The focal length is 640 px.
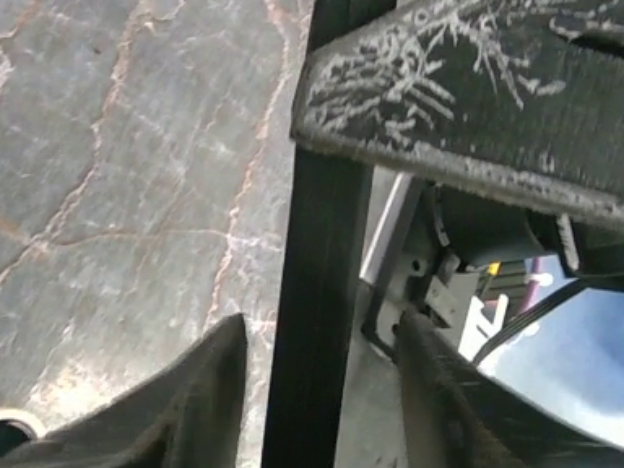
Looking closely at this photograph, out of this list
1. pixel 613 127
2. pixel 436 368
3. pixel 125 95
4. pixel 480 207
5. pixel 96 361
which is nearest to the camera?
pixel 613 127

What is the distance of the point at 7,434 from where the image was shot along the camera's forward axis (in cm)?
19.2

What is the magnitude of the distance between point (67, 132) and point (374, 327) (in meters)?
0.168

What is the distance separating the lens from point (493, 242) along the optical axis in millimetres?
339

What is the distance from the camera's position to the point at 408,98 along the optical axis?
0.086m

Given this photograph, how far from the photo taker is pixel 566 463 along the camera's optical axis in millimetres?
65

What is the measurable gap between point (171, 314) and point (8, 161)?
0.080 metres

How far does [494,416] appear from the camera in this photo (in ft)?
0.282

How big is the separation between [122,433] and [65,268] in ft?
0.508

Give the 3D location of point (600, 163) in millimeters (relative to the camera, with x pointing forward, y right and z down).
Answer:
(81, 37, -9)

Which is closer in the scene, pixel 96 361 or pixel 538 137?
pixel 538 137

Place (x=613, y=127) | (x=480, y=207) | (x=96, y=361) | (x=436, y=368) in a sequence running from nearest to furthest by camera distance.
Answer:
1. (x=613, y=127)
2. (x=436, y=368)
3. (x=96, y=361)
4. (x=480, y=207)

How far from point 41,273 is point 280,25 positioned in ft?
0.560

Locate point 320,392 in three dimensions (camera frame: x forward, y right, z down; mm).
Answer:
(97, 1, 24)

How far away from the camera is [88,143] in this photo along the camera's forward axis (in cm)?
23.8

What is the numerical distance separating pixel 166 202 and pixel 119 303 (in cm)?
4.5

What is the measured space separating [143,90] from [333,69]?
0.188 meters

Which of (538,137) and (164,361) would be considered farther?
(164,361)

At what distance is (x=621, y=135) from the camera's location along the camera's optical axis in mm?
81

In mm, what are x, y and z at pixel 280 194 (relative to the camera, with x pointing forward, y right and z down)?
(299, -15, -18)

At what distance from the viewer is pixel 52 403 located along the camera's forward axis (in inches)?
8.39

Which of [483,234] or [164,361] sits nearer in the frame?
[164,361]

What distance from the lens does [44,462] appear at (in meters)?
0.070
